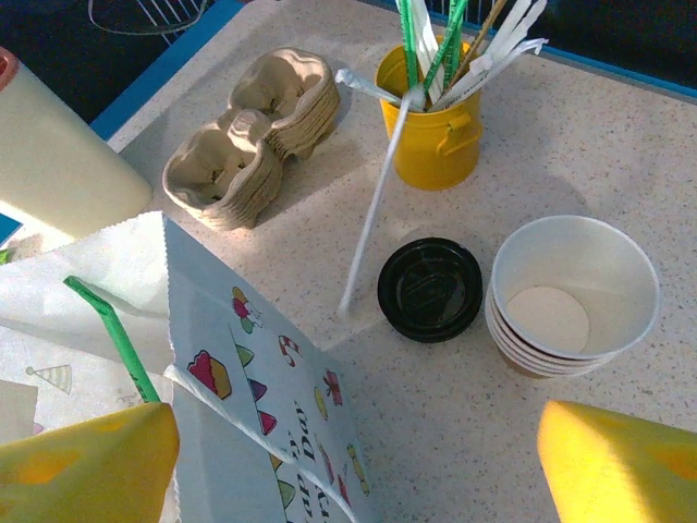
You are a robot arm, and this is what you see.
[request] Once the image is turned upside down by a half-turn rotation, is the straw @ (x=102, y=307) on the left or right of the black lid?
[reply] Right
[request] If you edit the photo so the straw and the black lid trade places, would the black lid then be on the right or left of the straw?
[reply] Left
